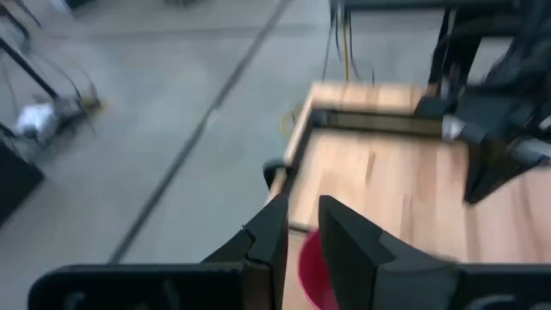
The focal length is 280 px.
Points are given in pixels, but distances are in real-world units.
straight-line distance point x=463, y=104 to point x=29, y=171: 259 cm
point x=134, y=165 z distance from camera: 202 cm
point x=68, y=170 or point x=268, y=250 in front: point x=268, y=250
